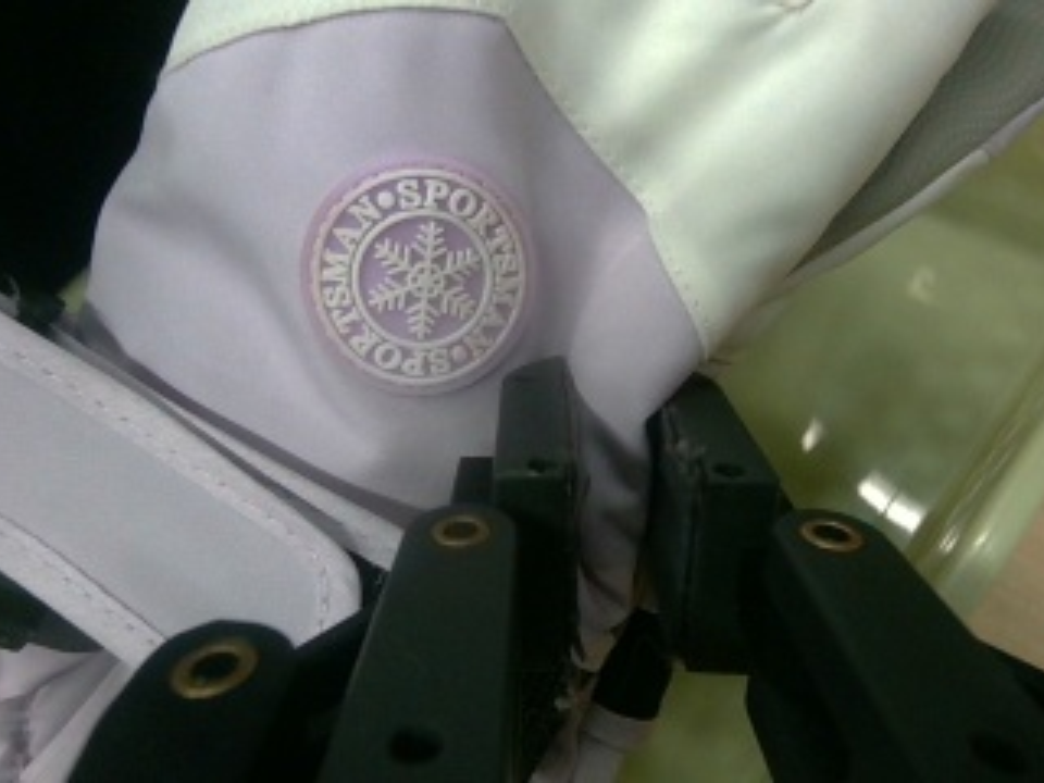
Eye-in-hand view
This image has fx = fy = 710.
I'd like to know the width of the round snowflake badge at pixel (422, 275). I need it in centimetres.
approx. 2.8 cm
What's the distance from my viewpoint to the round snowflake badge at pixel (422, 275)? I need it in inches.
approx. 3.6 in
